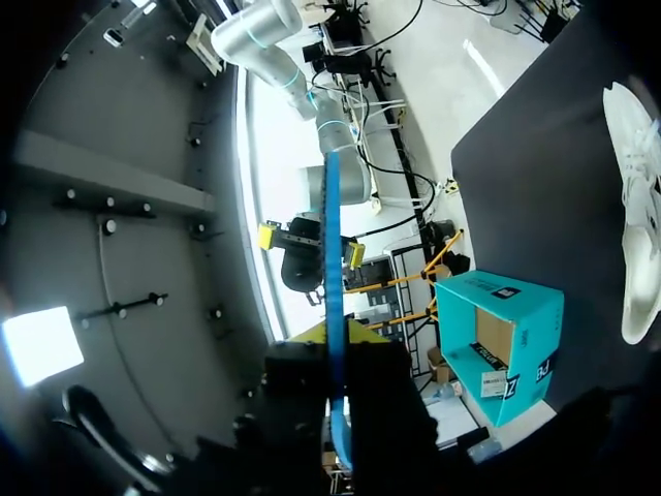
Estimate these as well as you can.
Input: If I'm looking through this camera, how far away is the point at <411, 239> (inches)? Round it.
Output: About 119 inches.
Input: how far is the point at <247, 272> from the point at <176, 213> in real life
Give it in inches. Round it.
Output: About 55 inches.
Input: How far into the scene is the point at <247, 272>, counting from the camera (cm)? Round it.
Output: About 307 centimeters.
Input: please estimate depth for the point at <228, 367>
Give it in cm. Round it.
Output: About 275 centimeters.
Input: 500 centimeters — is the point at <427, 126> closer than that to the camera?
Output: Yes.
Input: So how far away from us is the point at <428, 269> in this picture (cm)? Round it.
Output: About 232 centimeters.
